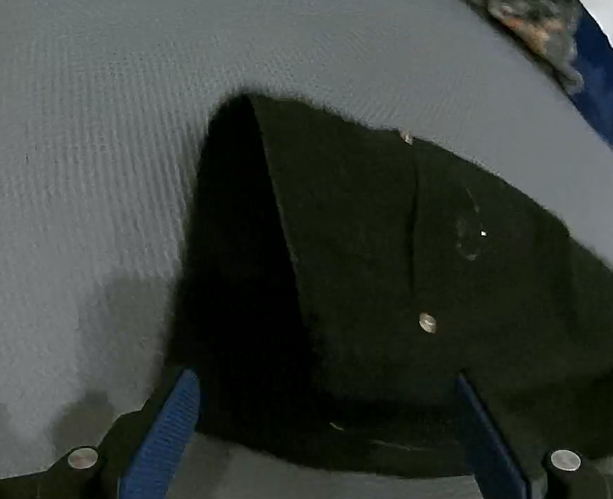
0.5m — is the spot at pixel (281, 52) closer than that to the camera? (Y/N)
Y
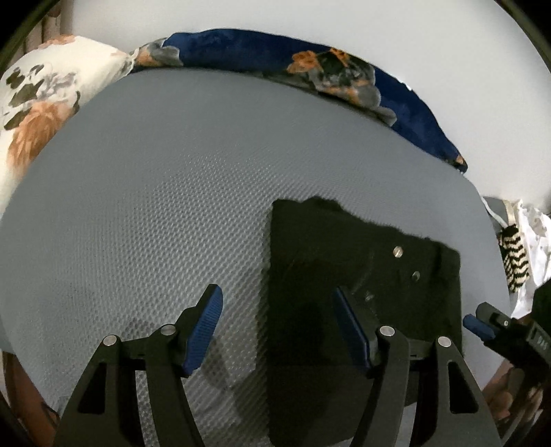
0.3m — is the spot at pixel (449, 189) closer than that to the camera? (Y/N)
N
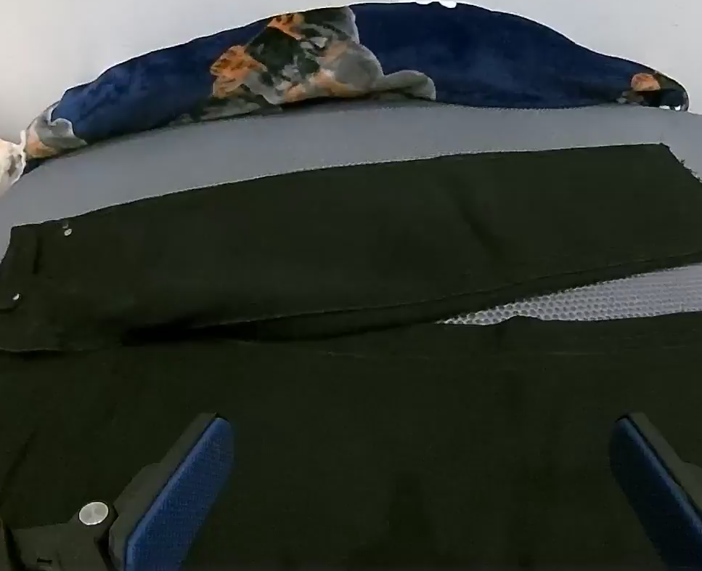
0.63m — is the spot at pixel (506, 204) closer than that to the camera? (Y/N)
Y
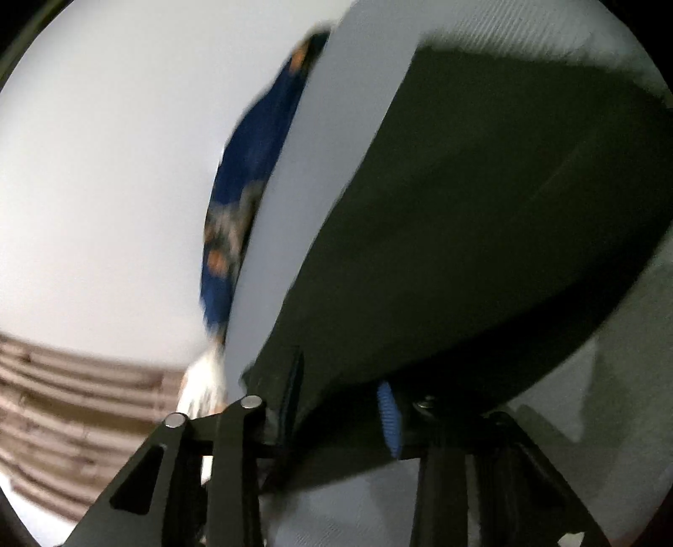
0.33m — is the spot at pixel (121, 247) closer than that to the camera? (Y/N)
N
